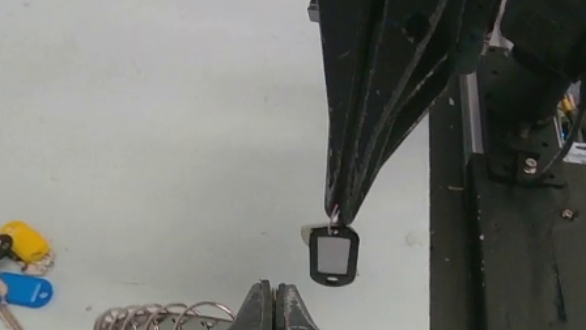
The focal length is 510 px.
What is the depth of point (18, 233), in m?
0.391
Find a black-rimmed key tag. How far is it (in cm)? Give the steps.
Position in the image: (334, 244)
Edges: (310, 256), (357, 256)
Size in the image = 357 - 310 = 47 px
True size ≈ 2.0 cm
Depth = focal length · true size / size in the image = 510 · 2.0 / 47 = 21.7 cm
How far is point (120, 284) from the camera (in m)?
0.380
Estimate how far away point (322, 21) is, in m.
0.173
